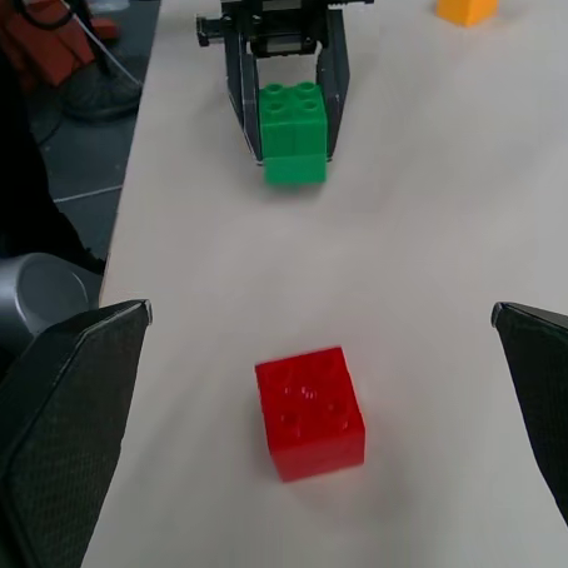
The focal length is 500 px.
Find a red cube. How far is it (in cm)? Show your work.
Position in the image: (308, 403)
Opposite edges: (298, 355), (324, 472)
Apparent size = √((324 - 298)² + (472 - 355)²) = 120 px
Real size ≈ 3.9 cm
Depth = focal length · real size / apparent size = 500 · 3.9 / 120 = 16.2 cm
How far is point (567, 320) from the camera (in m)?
0.08
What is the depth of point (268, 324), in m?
0.21
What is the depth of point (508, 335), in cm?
9.6
